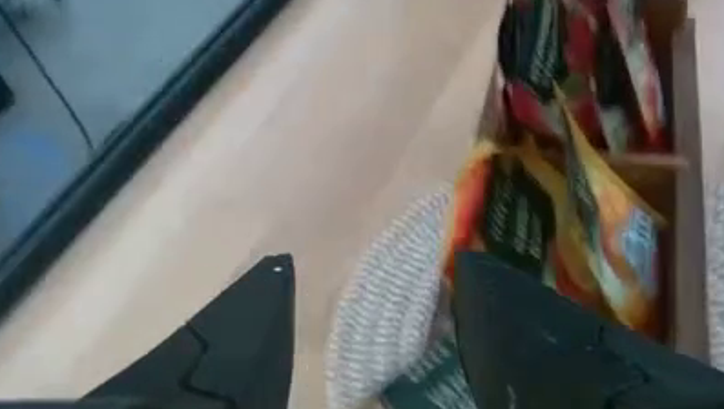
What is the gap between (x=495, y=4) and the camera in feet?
1.250

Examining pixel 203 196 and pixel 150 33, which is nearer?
pixel 203 196

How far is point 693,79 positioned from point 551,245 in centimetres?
9.4

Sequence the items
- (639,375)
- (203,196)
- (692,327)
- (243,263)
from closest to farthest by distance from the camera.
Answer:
(639,375)
(692,327)
(243,263)
(203,196)

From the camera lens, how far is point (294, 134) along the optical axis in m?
0.351

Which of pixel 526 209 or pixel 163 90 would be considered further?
pixel 163 90

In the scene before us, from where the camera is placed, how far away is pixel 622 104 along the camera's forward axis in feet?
0.731

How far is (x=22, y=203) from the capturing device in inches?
67.58

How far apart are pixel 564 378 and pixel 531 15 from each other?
17.6cm

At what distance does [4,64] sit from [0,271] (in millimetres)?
2464

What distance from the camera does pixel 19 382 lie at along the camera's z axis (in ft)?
0.936

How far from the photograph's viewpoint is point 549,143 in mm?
208

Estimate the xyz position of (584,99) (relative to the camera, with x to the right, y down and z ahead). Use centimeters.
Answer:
(7.9, -3.8, 21.7)

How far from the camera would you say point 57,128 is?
6.292 feet

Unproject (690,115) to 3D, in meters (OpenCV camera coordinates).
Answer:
(0.120, -0.033, 0.224)

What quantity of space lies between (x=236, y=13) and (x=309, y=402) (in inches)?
11.33

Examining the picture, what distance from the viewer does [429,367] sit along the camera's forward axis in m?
0.232

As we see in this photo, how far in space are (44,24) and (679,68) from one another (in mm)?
2796

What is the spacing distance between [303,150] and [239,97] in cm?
7.7

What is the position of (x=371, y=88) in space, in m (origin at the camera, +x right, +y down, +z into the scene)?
(0.005, -0.071, 0.359)

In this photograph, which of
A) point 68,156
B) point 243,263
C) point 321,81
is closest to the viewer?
point 243,263

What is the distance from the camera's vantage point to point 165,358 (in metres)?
0.066
